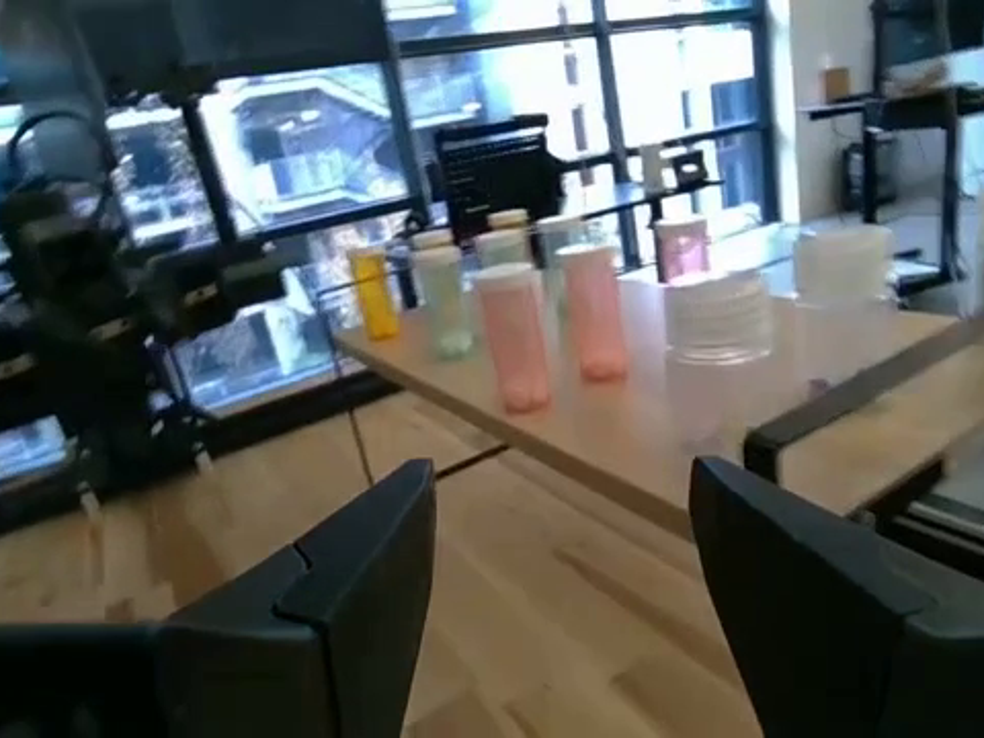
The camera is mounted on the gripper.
Prompt: Along the direction of approach, how far does the white cap located at (509, 275) lie ahead of the tips? Roughly is fine. Don't use digits.
Response: eighteen centimetres

